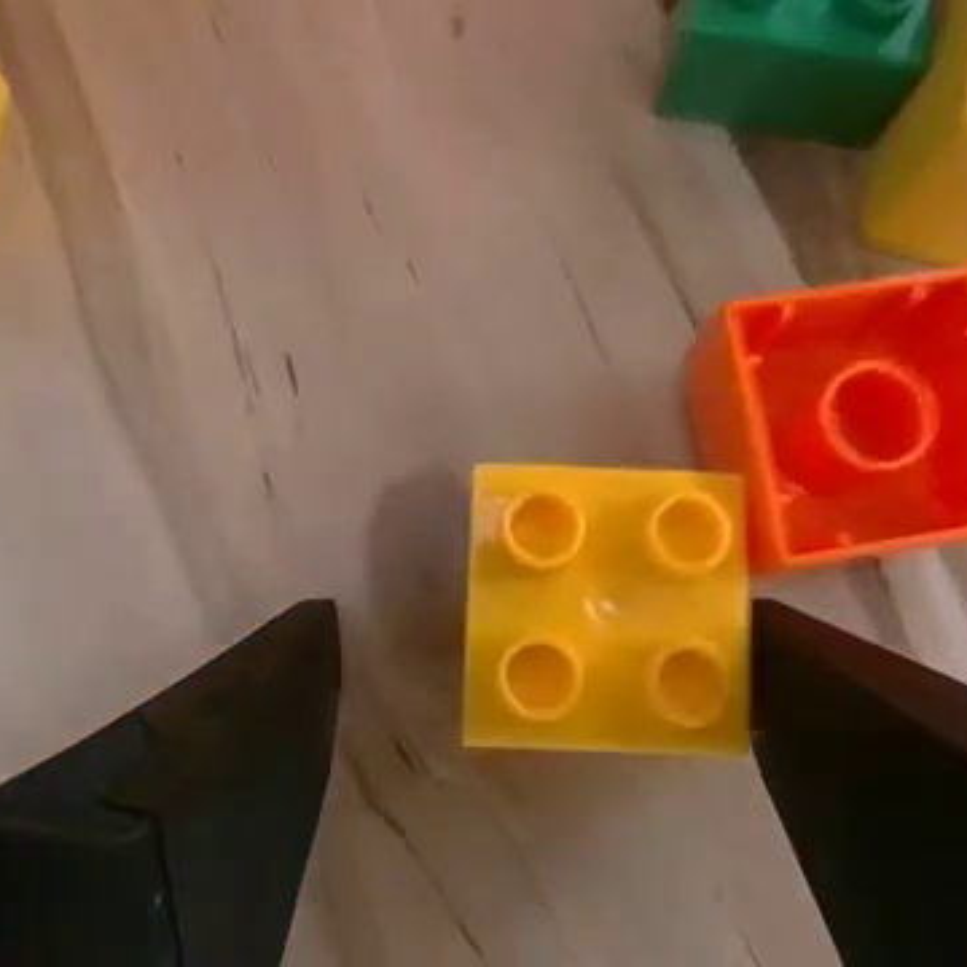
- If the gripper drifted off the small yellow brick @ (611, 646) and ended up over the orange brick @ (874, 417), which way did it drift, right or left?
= right
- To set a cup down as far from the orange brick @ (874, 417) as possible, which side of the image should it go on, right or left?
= left
